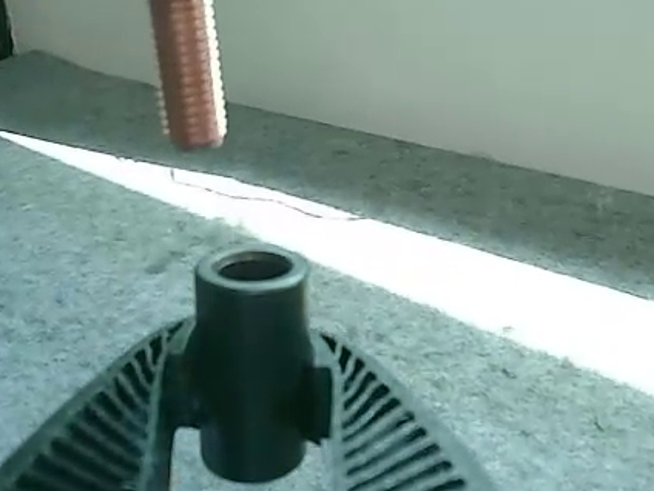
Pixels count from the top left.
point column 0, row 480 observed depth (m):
0.08
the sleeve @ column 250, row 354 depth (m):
0.11
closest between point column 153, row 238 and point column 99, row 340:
point column 99, row 340
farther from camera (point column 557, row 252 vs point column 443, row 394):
point column 557, row 252
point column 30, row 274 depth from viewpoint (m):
0.39
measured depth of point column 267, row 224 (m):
0.43
